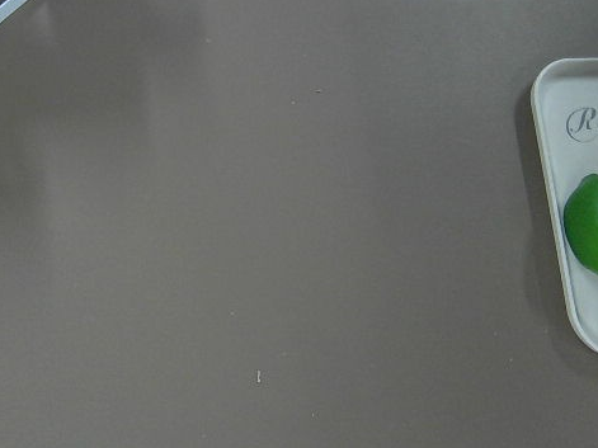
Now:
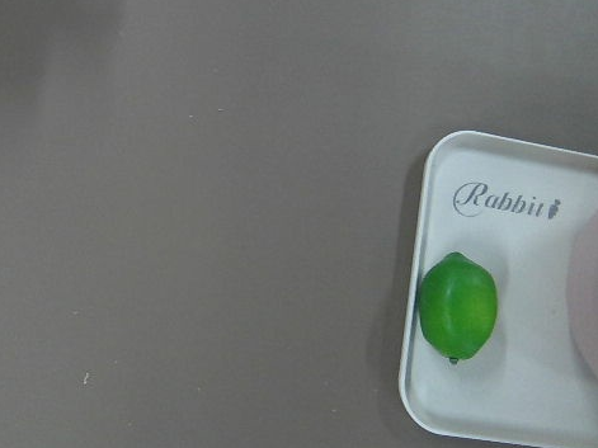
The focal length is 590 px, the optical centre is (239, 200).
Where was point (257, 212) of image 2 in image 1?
[381, 180]
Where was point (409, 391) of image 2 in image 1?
[582, 323]
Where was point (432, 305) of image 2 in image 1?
[588, 228]
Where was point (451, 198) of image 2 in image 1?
[564, 128]
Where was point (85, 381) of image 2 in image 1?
[258, 382]
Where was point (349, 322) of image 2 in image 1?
[501, 269]
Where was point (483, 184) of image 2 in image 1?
[590, 108]
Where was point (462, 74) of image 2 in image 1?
[538, 9]
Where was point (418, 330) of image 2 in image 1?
[573, 260]
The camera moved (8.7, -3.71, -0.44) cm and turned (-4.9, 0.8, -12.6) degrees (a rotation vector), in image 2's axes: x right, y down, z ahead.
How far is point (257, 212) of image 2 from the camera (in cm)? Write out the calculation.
Match in image 1: (381, 180)
Lens distortion: small
With the camera's turn undone = (381, 180) rotated by (4.9, -0.8, 12.6) degrees = (379, 160)
Parallax in x = 379 − 257 = 122 px
Pixels from centre = 379 − 239 = 140 px
Depth = (focal length × move right − pixels from centre × move ahead) / parallax = (590 × 8.7 − 140 × (-0.44)) / 122 = (5133 − (-61.6)) / 122 = 5194.6 / 122 = 42.6 cm
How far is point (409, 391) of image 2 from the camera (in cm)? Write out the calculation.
Match in image 1: (582, 323)
Lens distortion: small
With the camera's turn undone = (582, 323) rotated by (4.9, -0.8, 12.6) degrees = (536, 339)
Parallax in x = 536 − 409 = 127 px
Pixels from centre = 536 − 239 = 297 px
Depth = (focal length × move right − pixels from centre × move ahead) / parallax = (590 × 8.7 − 297 × (-0.44)) / 127 = (5133 − (-130.68)) / 127 = 5263.68 / 127 = 41.4 cm
